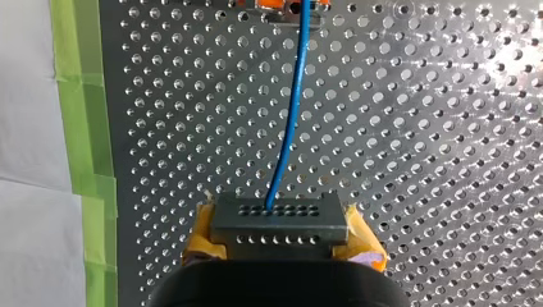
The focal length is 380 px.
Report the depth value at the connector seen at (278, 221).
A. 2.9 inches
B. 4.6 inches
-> B
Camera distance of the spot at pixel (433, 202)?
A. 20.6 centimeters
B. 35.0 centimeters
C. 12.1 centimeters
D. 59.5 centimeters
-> B
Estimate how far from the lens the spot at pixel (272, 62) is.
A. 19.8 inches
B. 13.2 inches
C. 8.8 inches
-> B
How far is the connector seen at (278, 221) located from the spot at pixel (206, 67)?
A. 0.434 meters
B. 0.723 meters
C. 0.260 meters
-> C
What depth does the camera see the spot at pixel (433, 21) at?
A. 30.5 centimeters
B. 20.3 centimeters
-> A
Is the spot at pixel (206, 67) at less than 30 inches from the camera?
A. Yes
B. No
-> A
